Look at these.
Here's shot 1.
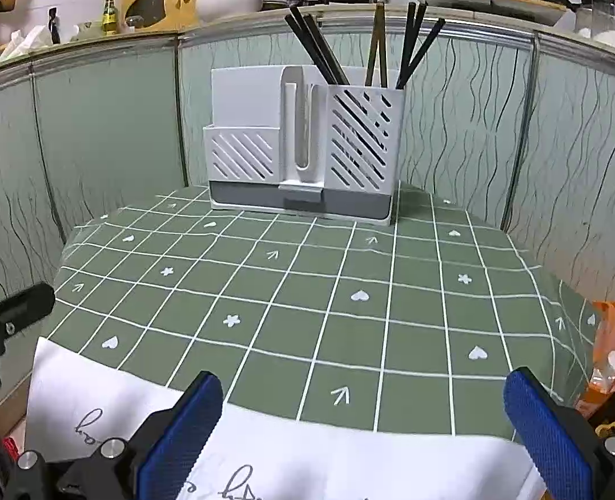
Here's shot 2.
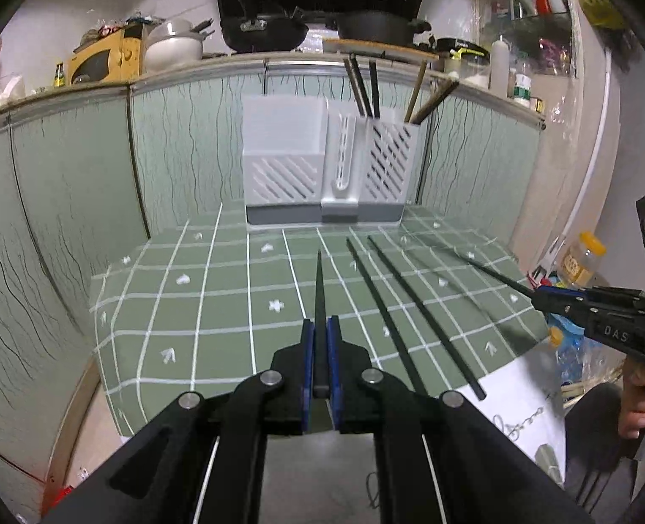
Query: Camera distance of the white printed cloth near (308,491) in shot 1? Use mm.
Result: 153 mm
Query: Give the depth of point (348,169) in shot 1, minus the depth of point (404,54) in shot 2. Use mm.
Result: -255 mm
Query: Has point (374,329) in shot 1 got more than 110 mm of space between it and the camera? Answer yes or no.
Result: yes
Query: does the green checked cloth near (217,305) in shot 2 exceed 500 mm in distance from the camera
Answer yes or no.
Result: no
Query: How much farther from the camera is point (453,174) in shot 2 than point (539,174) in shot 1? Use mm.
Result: 111 mm
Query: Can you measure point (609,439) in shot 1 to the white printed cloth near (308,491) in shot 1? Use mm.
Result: 149 mm
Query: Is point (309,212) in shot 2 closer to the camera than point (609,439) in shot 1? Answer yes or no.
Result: no
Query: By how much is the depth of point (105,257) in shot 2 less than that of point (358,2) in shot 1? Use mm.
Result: 298 mm
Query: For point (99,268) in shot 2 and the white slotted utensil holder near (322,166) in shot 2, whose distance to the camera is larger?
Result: point (99,268) in shot 2
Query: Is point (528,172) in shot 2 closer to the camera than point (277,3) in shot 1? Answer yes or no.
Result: yes
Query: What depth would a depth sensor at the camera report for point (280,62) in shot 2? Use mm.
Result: 518 mm
